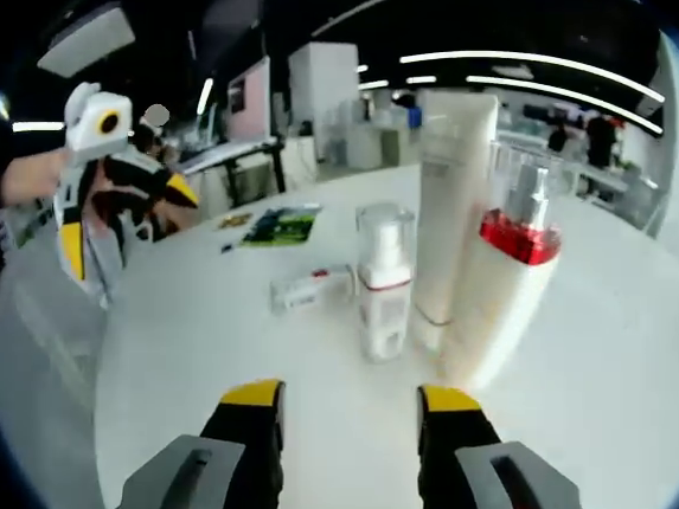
Depth check: is pixel x=244, y=126 in front of pixel x=373, y=127 from the camera's point of view? Yes
For this image, determine the depth of pixel x=466, y=361. Report lengths in cm. 13.3
How far away does pixel x=270, y=69 sit from the point where this was shot (cm)? 52.4
Can you tell how far pixel x=200, y=406 is from the camera (cm)? 15.4
What's the distance to pixel x=510, y=81 from the camera position (cm)? 319.1
What's the z-distance of pixel x=223, y=258 from the camera (cm)? 35.7
